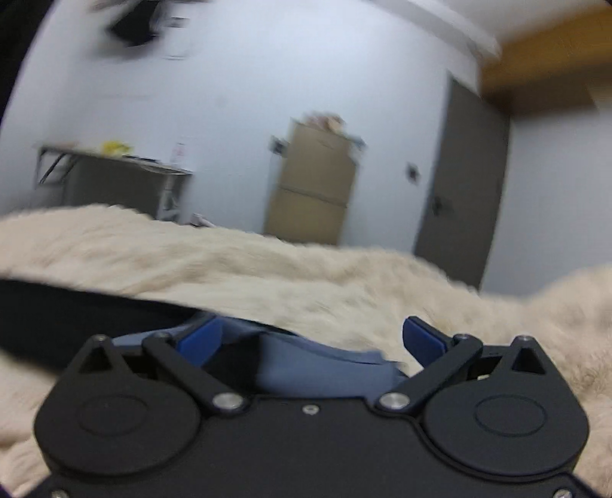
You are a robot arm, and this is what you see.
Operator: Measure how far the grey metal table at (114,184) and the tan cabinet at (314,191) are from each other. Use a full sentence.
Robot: The real-world distance between the grey metal table at (114,184) and the tan cabinet at (314,191) is approximately 1.26 m.
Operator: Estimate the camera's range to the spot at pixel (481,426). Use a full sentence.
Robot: The spot at pixel (481,426) lies at roughly 0.04 m from the camera.
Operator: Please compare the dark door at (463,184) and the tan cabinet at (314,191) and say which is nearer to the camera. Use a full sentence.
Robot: Comparing the dark door at (463,184) and the tan cabinet at (314,191), the smaller distance from the camera belongs to the tan cabinet.
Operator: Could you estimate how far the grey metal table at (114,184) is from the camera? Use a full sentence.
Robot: The image puts the grey metal table at (114,184) at a depth of 1.42 m.
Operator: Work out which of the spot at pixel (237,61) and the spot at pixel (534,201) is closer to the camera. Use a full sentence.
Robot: In the depth comparison of the spot at pixel (237,61) and the spot at pixel (534,201), the closer one is the spot at pixel (237,61).
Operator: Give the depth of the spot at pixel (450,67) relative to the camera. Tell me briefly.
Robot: The depth of the spot at pixel (450,67) is 1.74 m.
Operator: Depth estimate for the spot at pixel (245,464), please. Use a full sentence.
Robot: Looking through the camera, the spot at pixel (245,464) is about 0.04 m away.
